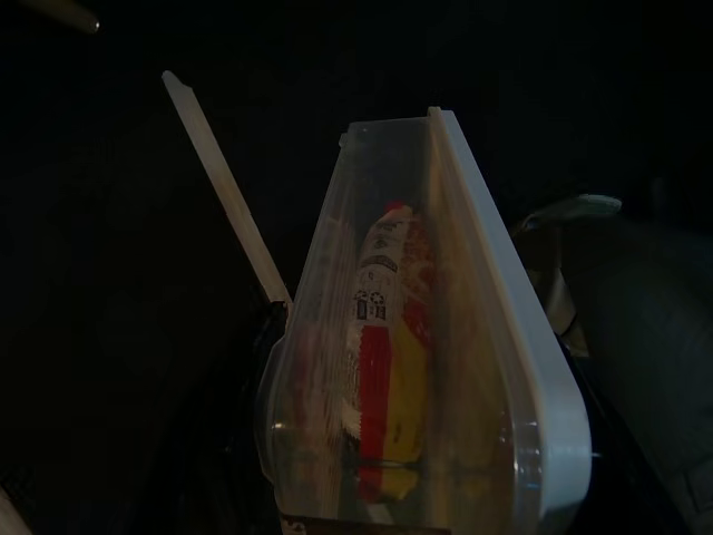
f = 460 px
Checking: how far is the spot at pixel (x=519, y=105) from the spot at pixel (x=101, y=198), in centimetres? 56.7 centimetres.
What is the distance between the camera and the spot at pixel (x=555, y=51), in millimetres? 579 millimetres.
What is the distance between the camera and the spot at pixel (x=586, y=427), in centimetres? 6.7 centimetres.
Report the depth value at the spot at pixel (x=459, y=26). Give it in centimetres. 57.1 centimetres.
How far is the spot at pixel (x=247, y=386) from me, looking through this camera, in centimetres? 7.9 centimetres.
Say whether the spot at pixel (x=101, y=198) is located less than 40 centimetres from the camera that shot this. No.
